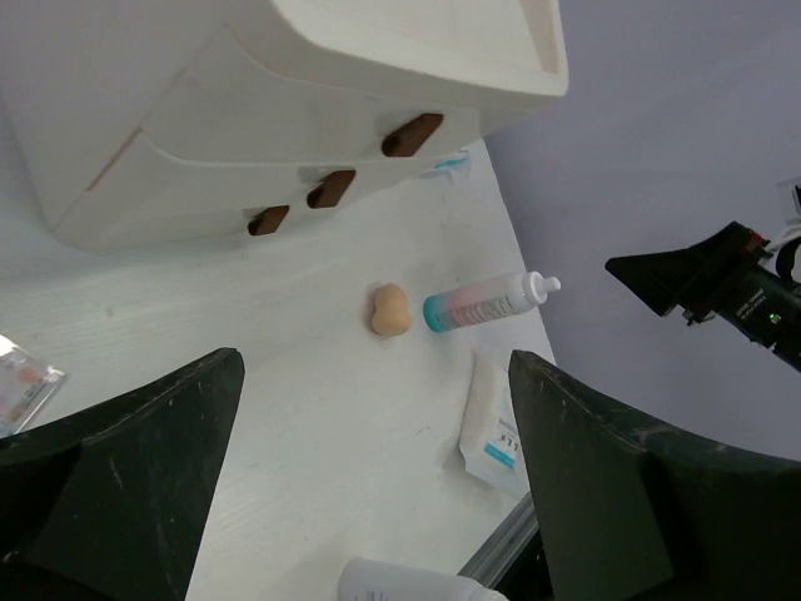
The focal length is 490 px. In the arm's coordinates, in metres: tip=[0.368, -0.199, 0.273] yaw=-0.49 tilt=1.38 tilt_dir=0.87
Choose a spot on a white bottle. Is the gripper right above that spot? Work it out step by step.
White bottle: at (368, 581)
Going straight down, the gripper lands at: (102, 437)
Gap right in the image ≈ 0.217 m
Gap up in the image ≈ -0.096 m
Image right, in the arm's axes = (cos(yaw), sin(yaw)) = (cos(-0.49), sin(-0.49)) = (0.882, -0.471)
Image up, in the arm's axes = (-sin(yaw), cos(yaw)) = (0.471, 0.882)
Move = gap right * image right + gap up * image up = 0.217 * (0.882, -0.471) + (-0.096) * (0.471, 0.882) = (0.146, -0.187) m
Goal = tip + move = (0.368, -0.199) + (0.146, -0.187) = (0.514, -0.386) m
Distance to move = sqrt(0.146^2 + (-0.187)^2) = 0.237 m
Lined up (within 0.02 m)? 0.237 >= 0.02, so no
